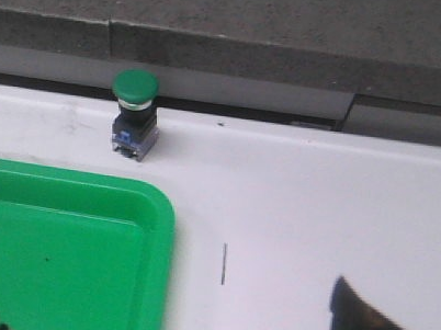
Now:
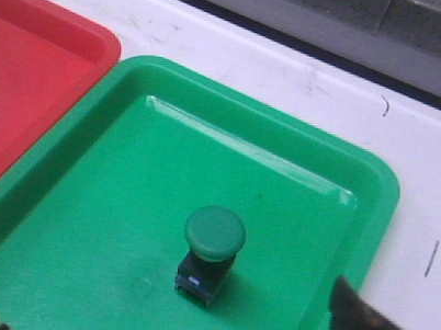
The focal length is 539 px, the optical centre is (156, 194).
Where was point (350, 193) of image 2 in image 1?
[133, 224]
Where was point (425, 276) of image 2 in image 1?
[222, 284]
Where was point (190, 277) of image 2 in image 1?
out of view
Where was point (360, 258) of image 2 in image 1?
[151, 290]
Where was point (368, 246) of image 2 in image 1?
[156, 275]
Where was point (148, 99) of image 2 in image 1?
out of view
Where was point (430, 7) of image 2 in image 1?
[146, 26]
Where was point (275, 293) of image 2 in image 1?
out of view
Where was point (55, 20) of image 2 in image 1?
out of view
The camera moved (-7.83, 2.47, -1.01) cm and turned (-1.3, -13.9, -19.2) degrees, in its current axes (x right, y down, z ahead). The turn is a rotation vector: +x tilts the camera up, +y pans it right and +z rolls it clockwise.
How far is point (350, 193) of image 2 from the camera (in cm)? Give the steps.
Match in image 1: (133, 224)
Lens distortion: small
Corrected for the turn = (133, 224) rotated by (1.3, 13.9, 19.2) degrees = (256, 225)
Parallax in x = 256 - 350 = -94 px
Pixels from centre = 256 - 156 = 100 px
Depth = (focal length * move right - pixels from centre * move ahead) / parallax = (539 * (-7.83) - 100 * (-1.01)) / (-94) = (-4220.37 - (-101)) / (-94) = -4119.37 / (-94) = 43.8 cm
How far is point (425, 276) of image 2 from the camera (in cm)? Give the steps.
Match in image 1: (222, 284)
Lens distortion: small
Corrected for the turn = (222, 284) rotated by (1.3, 13.9, 19.2) degrees = (324, 316)
Parallax in x = 324 - 425 = -101 px
Pixels from centre = 324 - 156 = 168 px
Depth = (focal length * move right - pixels from centre * move ahead) / parallax = (539 * (-7.83) - 168 * (-1.01)) / (-101) = (-4220.37 - (-169.68)) / (-101) = -4050.69 / (-101) = 40.1 cm
